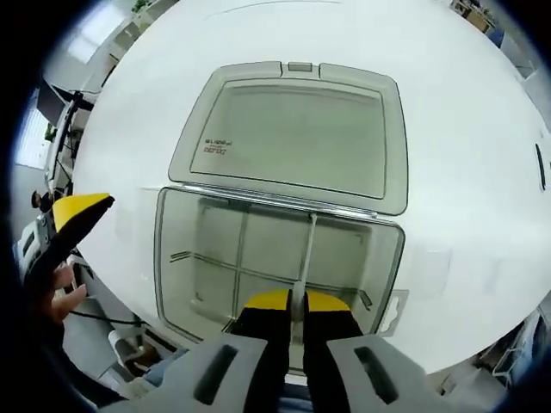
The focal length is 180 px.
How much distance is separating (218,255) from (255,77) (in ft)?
0.538

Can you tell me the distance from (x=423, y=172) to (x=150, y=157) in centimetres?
29.3

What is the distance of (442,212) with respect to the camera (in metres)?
0.125

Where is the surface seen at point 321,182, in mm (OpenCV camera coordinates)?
(23, -19, 128)

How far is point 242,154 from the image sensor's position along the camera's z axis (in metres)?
0.128

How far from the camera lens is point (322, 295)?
3.86 inches

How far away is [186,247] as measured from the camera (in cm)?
14.3

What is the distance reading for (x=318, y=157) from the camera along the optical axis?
0.131 m

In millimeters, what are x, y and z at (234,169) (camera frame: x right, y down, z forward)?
(-40, -29, 124)

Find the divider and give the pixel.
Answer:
[306, 249]

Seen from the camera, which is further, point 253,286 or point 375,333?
point 253,286

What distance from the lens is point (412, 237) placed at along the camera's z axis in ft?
0.422

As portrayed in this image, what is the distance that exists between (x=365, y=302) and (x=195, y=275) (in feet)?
0.500

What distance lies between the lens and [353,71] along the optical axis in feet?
0.363

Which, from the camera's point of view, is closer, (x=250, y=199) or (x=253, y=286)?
(x=250, y=199)

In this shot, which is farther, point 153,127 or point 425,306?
point 153,127

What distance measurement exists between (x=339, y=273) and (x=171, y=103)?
268 millimetres

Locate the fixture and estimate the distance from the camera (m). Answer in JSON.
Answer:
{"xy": [172, 258], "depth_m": 0.124}

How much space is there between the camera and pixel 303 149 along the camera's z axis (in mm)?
132
